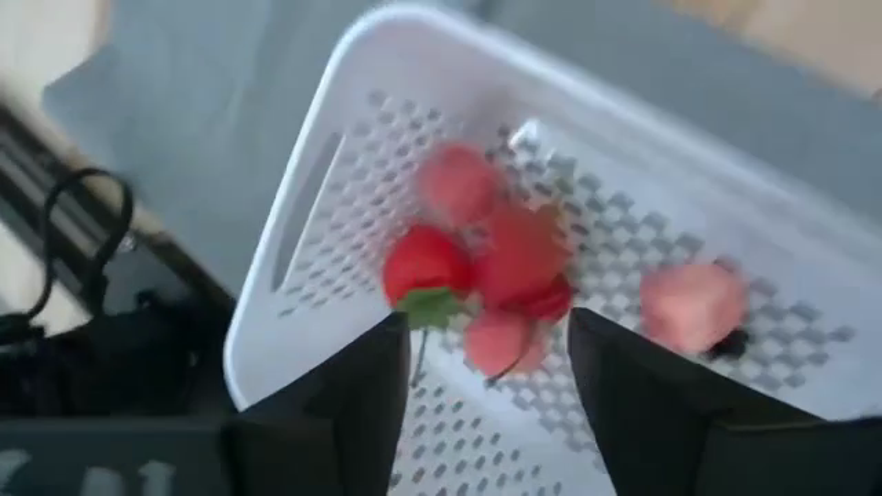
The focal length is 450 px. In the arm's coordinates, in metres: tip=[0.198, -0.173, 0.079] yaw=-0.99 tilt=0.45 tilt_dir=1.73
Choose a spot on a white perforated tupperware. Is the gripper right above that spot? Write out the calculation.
White perforated tupperware: at (579, 262)
Spot straight below the gripper: (544, 273)
Offset right in the image ≈ 0.011 m
Offset up in the image ≈ 0.001 m
Image right, in the arm's axes = (cos(yaw), sin(yaw)) = (cos(-0.99), sin(-0.99)) = (0.549, -0.836)
Image up, in the arm's axes = (-sin(yaw), cos(yaw)) = (0.836, 0.549)
Move = offset right × image right + offset up × image up = 0.011 × (0.549, -0.836) + 0.001 × (0.836, 0.549) = (0.007, -0.009) m
New position = tip + move = (0.198, -0.173) + (0.007, -0.009) = (0.205, -0.182) m
Distance to move = √(0.007² + (-0.009)²) = 0.011 m
Lined up (within 0.02 m)? 0.011 < 0.02, so yes
